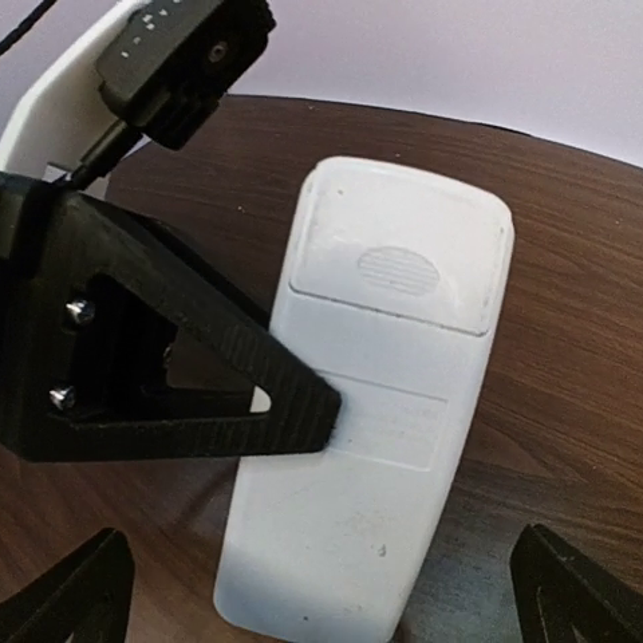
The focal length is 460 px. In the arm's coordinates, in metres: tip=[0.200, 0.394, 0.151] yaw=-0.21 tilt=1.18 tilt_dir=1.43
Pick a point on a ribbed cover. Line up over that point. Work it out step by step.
Ribbed cover: at (397, 268)
Going straight down, the gripper lands at: (332, 575)
Gap right in the image: about 0.023 m
Gap up in the image: about 0.054 m
Image right, in the arm's axes = (cos(yaw), sin(yaw)) = (cos(-0.21), sin(-0.21)) = (0.978, -0.208)
Image up, in the arm's axes = (-sin(yaw), cos(yaw)) = (0.208, 0.978)
Move = gap right * image right + gap up * image up = 0.023 * (0.978, -0.208) + 0.054 * (0.208, 0.978) = (0.034, 0.048) m
Goal = tip + move = (0.200, 0.394) + (0.034, 0.048) = (0.234, 0.442) m
Length of the move = sqrt(0.034^2 + 0.048^2) = 0.059 m
Lined up already (within 0.02 m)? 0.059 >= 0.02, so no
